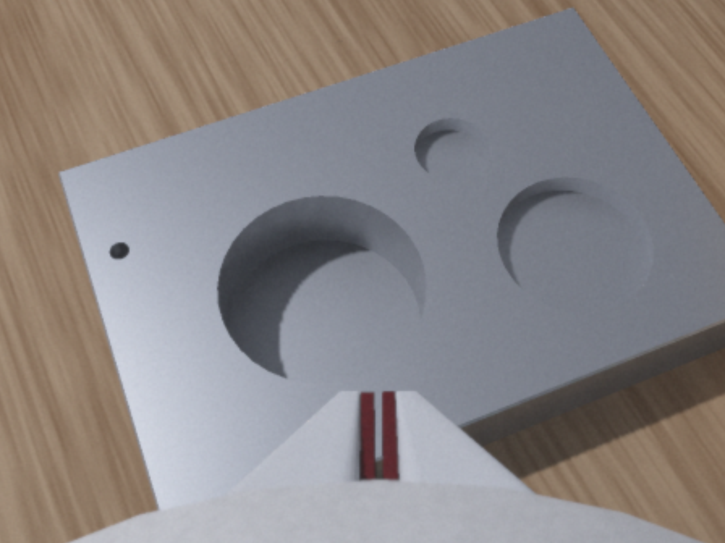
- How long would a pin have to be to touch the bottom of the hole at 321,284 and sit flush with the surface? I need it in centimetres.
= 2
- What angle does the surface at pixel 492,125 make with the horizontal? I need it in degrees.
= 1
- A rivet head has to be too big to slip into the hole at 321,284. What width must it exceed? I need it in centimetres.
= 4
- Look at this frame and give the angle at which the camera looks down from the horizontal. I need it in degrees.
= 63
